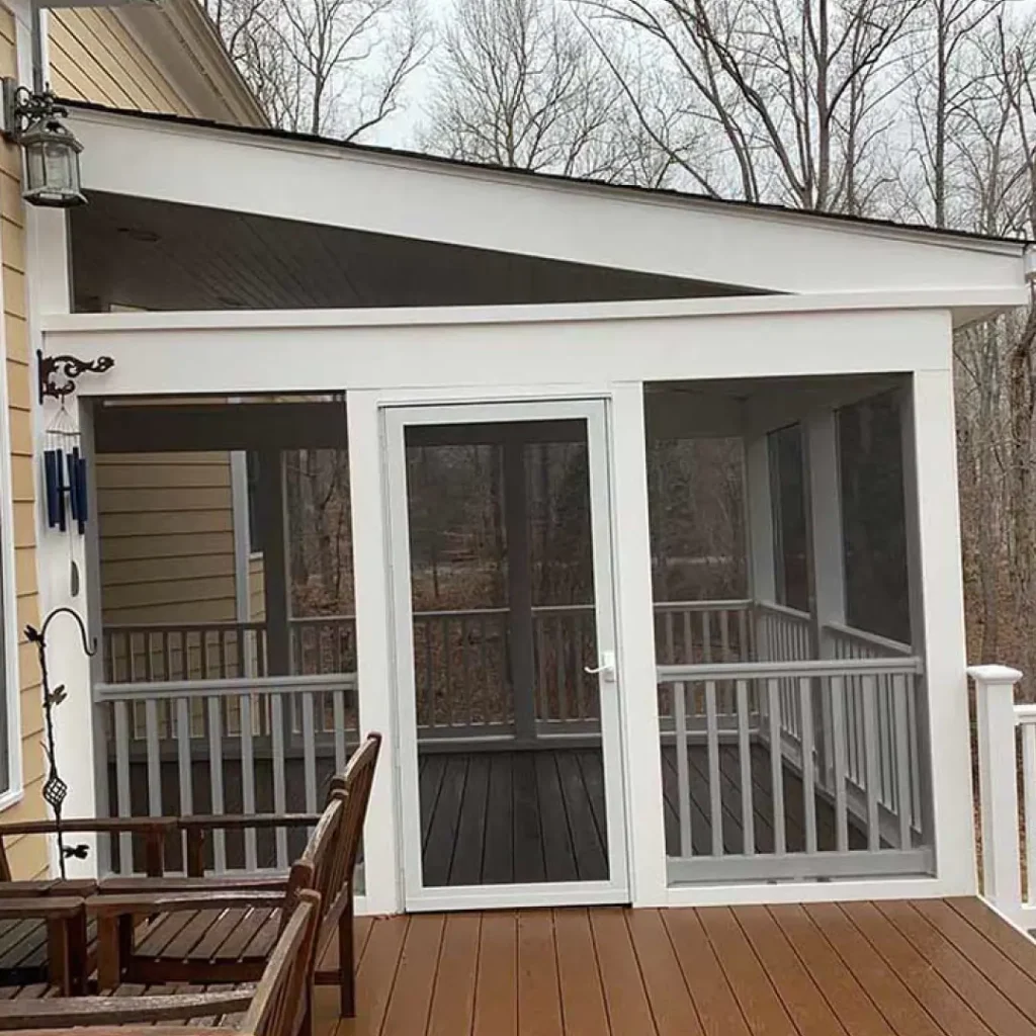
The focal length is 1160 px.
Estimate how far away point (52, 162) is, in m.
4.168
